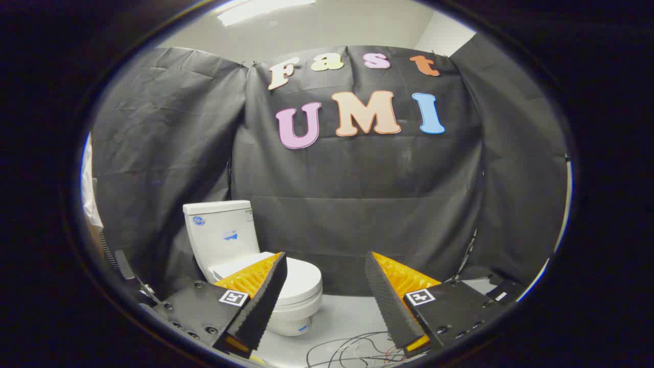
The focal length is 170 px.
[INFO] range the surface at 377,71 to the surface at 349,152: 64.5 centimeters
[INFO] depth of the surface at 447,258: 72.3 centimeters
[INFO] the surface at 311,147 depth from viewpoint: 88.2 centimeters
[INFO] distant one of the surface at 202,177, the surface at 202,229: the surface at 202,177
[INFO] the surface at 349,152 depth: 83.6 centimeters
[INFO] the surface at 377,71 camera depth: 73.7 centimeters
